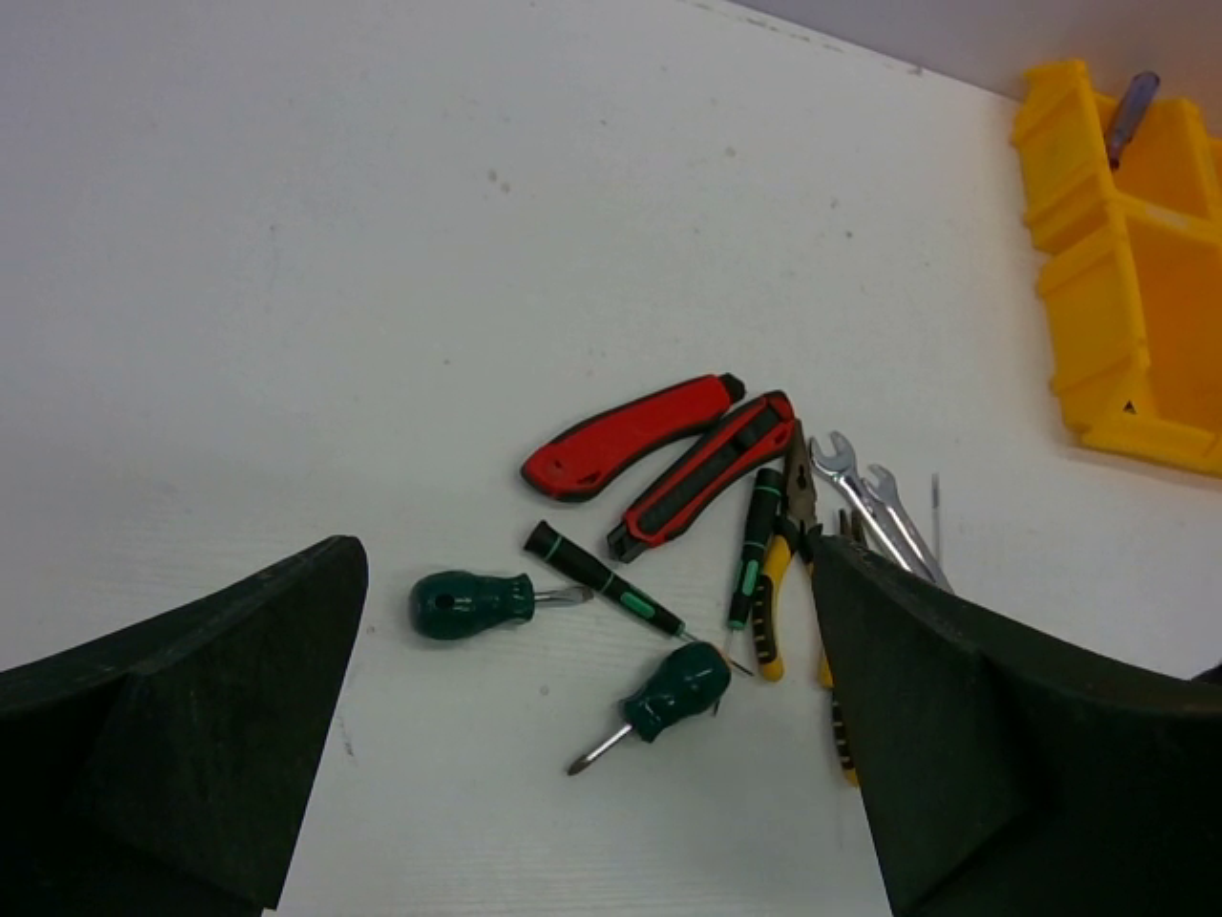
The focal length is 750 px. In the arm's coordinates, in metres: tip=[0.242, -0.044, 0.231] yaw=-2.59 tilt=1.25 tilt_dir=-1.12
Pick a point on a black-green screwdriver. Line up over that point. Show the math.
Black-green screwdriver: at (455, 602)
Where the gripper would land: (459, 663)
Offset right in the picture ≈ -0.006 m
Offset up in the picture ≈ 0.024 m
Picture right, in the arm's axes = (cos(yaw), sin(yaw)) = (cos(-2.59), sin(-2.59)) = (-0.852, -0.524)
Picture up, in the arm's axes = (-sin(yaw), cos(yaw)) = (0.524, -0.852)
Move = offset right · picture right + offset up · picture up = -0.006 · (-0.852, -0.524) + 0.024 · (0.524, -0.852) = (0.018, -0.017) m
Goal = tip + move = (0.242, -0.044) + (0.018, -0.017) = (0.260, -0.061) m
Length of the move = √(0.018² + (-0.017)²) = 0.025 m
Lined up before the move (within 0.02 m)? 0.025 ≥ 0.02, so no
